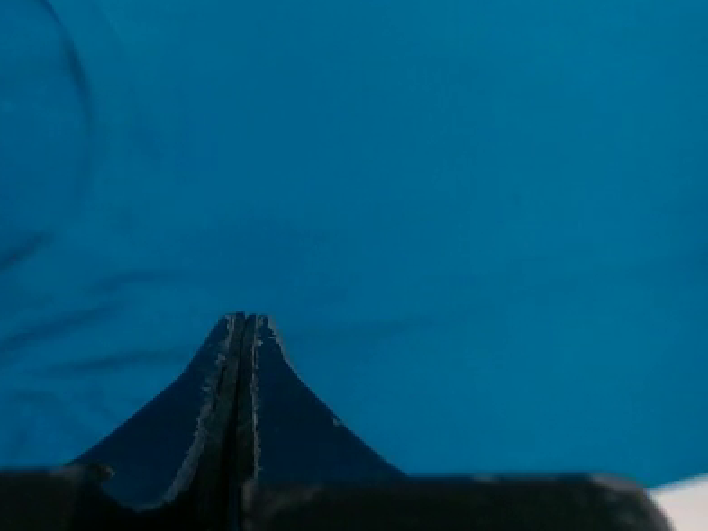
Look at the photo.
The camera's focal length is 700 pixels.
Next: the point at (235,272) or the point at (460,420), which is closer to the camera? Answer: the point at (235,272)
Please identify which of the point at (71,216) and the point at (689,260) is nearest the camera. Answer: the point at (71,216)
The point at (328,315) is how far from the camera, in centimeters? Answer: approx. 29.4 centimetres
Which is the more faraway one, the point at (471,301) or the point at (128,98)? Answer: the point at (471,301)
